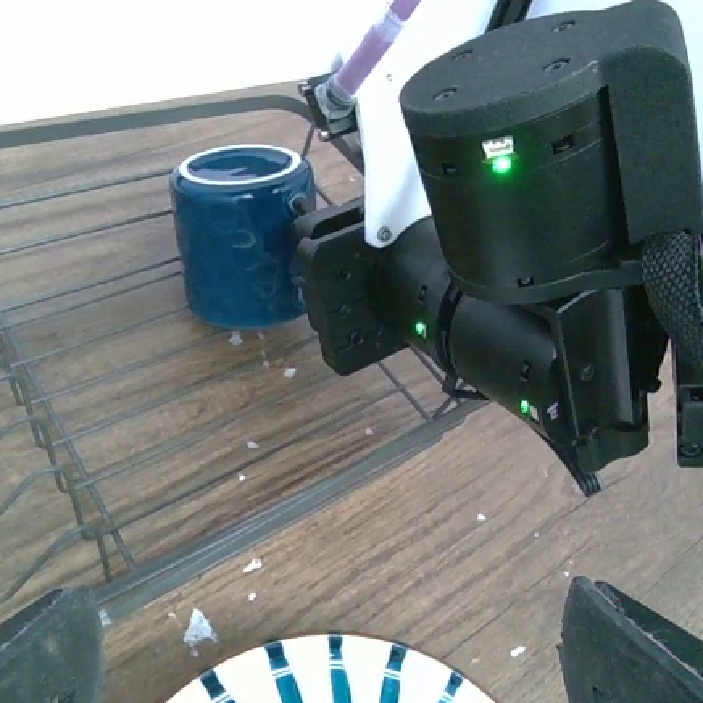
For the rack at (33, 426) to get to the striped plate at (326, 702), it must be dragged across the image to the right.
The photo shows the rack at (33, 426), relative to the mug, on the left.
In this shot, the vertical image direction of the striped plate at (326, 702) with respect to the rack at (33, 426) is down.
